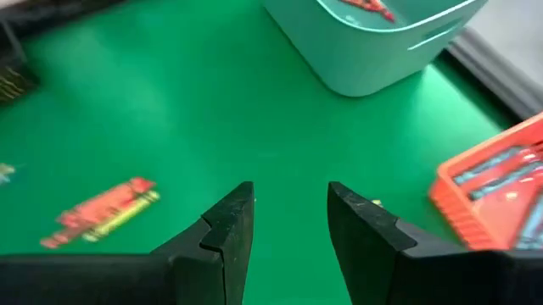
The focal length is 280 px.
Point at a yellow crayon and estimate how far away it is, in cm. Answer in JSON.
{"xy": [149, 197], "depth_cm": 28.9}
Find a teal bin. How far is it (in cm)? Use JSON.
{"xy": [362, 51], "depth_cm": 24.1}
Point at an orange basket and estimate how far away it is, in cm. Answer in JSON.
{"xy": [485, 191], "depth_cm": 26.8}
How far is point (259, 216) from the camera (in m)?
0.28
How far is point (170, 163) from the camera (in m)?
0.31
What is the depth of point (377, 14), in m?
0.39
